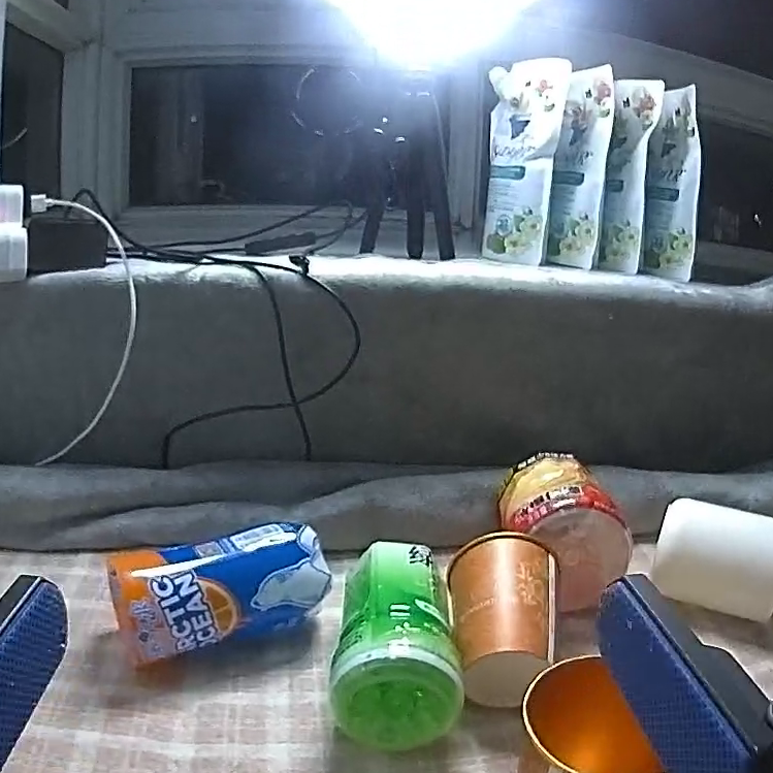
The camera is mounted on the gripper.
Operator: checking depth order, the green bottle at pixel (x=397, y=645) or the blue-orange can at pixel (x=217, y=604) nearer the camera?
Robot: Pretty sure it's the green bottle.
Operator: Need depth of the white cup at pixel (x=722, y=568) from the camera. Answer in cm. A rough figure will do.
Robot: Depth: 35 cm.
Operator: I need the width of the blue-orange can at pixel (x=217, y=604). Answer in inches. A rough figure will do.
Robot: I'd say 2 in.
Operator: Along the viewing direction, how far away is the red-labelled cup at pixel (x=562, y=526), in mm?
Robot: 368 mm from the camera.
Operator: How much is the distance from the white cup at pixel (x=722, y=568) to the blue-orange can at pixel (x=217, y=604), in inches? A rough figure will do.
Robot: I get 13 in.
